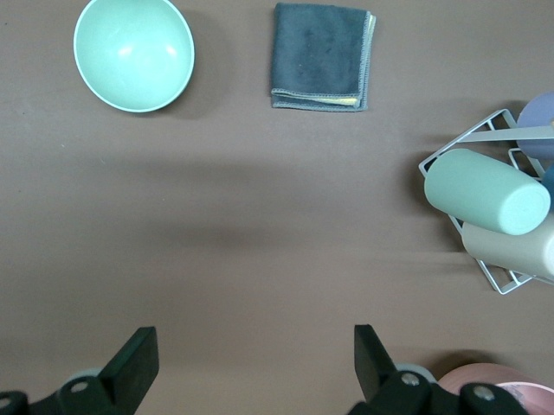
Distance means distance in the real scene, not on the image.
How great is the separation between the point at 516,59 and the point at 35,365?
812mm

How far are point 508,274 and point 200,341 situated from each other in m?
0.464

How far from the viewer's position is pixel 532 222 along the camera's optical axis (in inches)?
12.28

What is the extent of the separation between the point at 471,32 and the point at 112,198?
522 millimetres

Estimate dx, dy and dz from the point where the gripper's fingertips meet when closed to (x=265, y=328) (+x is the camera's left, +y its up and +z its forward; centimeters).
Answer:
(1.0, -12.0, 33.6)

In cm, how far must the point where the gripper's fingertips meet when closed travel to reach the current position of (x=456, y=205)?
29.1

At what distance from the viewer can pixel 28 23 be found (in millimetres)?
422

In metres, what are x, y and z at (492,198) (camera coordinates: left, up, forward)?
(-0.204, 0.010, 0.317)

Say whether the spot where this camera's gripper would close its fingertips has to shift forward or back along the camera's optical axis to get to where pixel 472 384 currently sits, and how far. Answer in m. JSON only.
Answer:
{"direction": "back", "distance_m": 0.061}

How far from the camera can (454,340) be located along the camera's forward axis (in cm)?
50.2

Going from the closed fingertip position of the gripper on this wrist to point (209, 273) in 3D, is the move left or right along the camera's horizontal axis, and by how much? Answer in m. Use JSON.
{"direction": "left", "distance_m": 0.090}

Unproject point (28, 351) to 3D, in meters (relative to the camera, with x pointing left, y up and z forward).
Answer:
(0.383, -0.218, 0.506)

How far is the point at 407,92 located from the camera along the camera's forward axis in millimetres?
436

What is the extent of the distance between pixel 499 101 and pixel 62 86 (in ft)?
1.886

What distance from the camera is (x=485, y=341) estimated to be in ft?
1.649

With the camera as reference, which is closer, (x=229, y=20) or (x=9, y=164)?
(x=229, y=20)

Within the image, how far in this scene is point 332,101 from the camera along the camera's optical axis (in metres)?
0.428

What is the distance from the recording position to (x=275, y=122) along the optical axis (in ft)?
1.458

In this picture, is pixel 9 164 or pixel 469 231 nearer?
pixel 469 231

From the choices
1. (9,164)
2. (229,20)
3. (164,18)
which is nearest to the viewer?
(164,18)

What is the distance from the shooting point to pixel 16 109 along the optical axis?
0.441 meters

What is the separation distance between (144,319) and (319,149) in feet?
1.170

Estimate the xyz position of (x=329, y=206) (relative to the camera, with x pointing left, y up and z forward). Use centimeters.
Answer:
(-6.9, 0.4, 46.5)

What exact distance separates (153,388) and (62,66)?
18.99 inches

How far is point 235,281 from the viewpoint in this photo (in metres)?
0.486

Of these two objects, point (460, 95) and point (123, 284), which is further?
point (123, 284)

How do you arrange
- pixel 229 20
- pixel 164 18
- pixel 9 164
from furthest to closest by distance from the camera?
pixel 9 164 → pixel 229 20 → pixel 164 18
